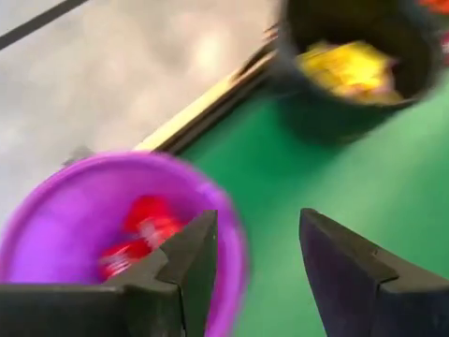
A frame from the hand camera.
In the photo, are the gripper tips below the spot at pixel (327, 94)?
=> yes
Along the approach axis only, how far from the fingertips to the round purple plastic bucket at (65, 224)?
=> ~120 millimeters
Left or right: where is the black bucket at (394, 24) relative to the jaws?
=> right
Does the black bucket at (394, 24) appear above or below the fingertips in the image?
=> above
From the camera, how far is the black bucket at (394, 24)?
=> ~345 millimeters
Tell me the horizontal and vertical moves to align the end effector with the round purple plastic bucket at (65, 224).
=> left by 149 millimeters and down by 70 millimeters
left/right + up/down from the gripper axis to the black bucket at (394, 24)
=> right by 172 millimeters and up by 96 millimeters
